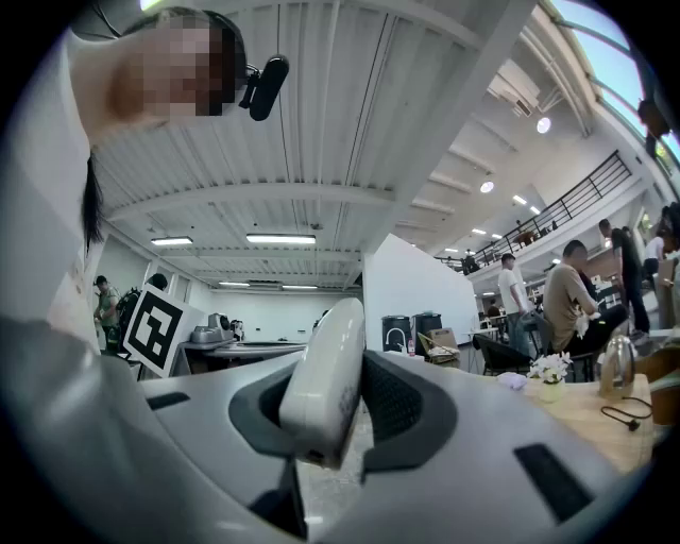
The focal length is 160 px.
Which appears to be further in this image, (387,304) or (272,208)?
(387,304)

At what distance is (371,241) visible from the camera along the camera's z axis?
2.886m

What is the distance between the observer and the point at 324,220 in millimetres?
2533

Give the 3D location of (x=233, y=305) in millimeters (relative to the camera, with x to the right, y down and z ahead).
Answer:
(-3893, 1176, 4961)

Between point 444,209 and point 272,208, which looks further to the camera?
point 444,209

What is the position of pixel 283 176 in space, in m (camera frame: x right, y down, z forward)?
(-0.724, -1.144, 1.695)

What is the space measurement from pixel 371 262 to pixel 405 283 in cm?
97.3

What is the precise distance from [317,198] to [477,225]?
21.518 feet

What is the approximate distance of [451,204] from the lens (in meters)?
6.076

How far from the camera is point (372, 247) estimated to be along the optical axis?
3.010 meters

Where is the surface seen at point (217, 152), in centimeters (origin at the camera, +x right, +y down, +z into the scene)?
(-136.3, -129.5, 122.2)

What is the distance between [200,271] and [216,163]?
4374mm

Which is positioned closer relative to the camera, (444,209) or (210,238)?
(210,238)

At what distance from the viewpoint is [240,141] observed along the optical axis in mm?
1186

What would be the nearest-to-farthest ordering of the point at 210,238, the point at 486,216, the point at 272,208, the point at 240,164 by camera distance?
1. the point at 240,164
2. the point at 272,208
3. the point at 210,238
4. the point at 486,216

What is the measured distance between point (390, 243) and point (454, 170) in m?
4.073

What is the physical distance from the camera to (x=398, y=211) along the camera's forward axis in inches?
79.51

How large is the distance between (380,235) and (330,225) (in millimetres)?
861

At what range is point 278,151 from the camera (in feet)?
4.506

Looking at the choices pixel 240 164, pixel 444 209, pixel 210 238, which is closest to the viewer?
pixel 240 164

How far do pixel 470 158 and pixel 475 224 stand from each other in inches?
101.14

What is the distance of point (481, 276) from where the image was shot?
202.08 inches

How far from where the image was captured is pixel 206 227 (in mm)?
2418
